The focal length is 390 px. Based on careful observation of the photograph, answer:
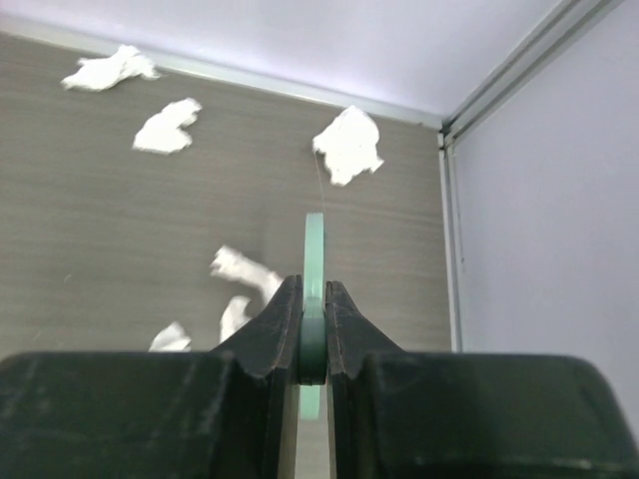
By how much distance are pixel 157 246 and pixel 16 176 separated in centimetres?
15.5

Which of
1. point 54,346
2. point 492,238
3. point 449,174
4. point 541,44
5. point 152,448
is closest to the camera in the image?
point 152,448

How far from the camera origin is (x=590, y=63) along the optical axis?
1.272 ft

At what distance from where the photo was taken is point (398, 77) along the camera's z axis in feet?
1.743

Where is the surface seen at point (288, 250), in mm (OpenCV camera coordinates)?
(-38, 13, 447)

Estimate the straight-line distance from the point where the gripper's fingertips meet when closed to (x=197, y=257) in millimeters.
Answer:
296

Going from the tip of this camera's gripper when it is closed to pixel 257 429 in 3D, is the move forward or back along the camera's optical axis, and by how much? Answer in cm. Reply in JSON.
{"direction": "back", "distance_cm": 9.3}

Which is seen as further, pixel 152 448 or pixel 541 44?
pixel 541 44

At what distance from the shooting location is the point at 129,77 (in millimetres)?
458

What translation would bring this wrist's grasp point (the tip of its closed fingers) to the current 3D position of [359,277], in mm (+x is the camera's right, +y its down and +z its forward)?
(49, 28, 313)

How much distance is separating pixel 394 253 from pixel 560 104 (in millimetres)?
244

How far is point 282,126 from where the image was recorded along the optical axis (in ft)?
1.630

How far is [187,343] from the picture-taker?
383mm

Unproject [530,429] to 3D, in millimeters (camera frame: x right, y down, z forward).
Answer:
(17, 15, 30)

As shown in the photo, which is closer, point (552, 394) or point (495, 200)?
point (552, 394)

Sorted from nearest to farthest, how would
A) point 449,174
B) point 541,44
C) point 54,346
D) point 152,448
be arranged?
point 152,448, point 54,346, point 541,44, point 449,174

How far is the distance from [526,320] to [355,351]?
425 millimetres

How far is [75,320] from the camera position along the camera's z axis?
366 millimetres

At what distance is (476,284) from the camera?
524 millimetres

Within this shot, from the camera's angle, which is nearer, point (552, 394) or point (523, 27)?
point (552, 394)

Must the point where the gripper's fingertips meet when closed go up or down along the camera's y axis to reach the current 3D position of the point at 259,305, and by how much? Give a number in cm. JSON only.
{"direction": "down", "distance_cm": 5.3}

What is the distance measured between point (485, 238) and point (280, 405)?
506mm

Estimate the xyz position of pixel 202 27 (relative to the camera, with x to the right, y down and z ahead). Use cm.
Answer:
(-14.4, -25.7, 46.9)

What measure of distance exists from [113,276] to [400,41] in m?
0.422

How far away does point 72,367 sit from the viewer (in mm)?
33

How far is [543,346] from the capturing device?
16.01 inches

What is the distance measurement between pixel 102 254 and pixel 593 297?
0.475 meters
